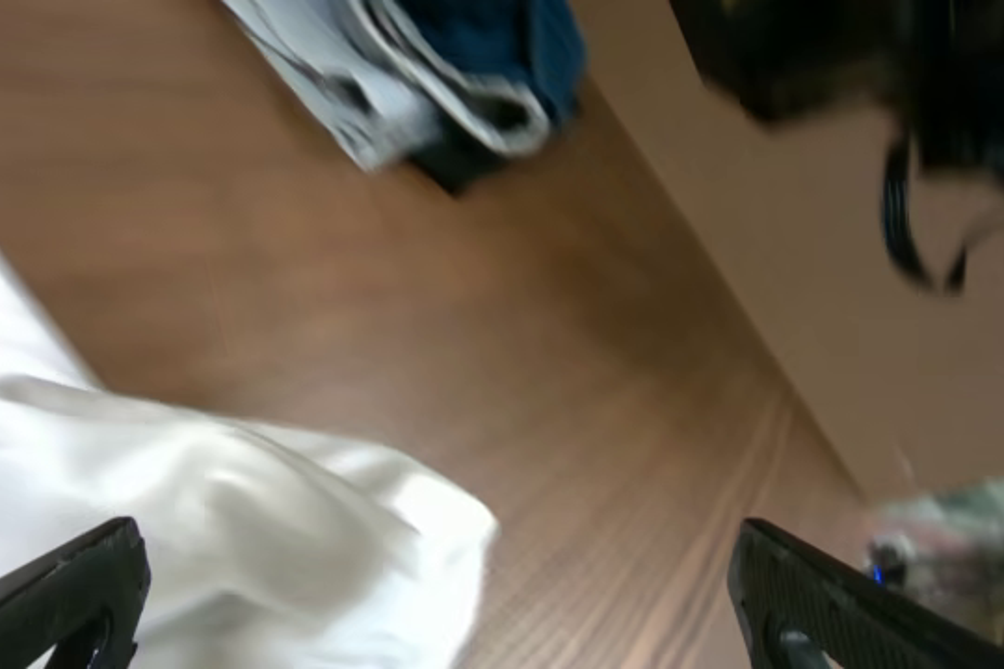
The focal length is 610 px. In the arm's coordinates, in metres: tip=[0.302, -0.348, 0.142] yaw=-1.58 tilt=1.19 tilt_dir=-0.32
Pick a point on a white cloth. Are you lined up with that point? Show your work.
White cloth: pixel (317, 541)
Where the gripper would land if it went straight down: (152, 658)
Gap right in the image ≈ 0.048 m
Gap up in the image ≈ 0.045 m
Image right, in the arm's axes = (cos(yaw), sin(yaw)) = (cos(-1.58), sin(-1.58)) = (-0.009, -1.000)
Image up, in the arm's axes = (-sin(yaw), cos(yaw)) = (1.000, -0.009)
Move = gap right × image right + gap up × image up = 0.048 × (-0.009, -1.000) + 0.045 × (1.000, -0.009) = (0.045, -0.048) m
Goal = tip + move = (0.302, -0.348) + (0.045, -0.048) = (0.347, -0.396) m
Distance to move = √(0.045² + (-0.048)²) = 0.066 m
Lined up (within 0.02 m)? 0.066 ≥ 0.02, so no
